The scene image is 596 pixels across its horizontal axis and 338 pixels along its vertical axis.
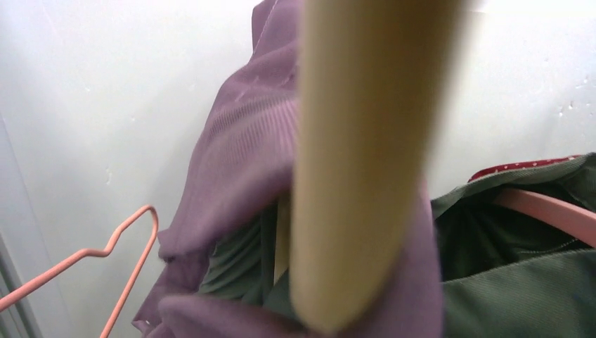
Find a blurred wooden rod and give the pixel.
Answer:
[358,155]

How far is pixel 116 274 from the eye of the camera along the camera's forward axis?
20.86 inches

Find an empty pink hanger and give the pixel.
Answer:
(154, 224)

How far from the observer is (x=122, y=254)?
1.796 ft
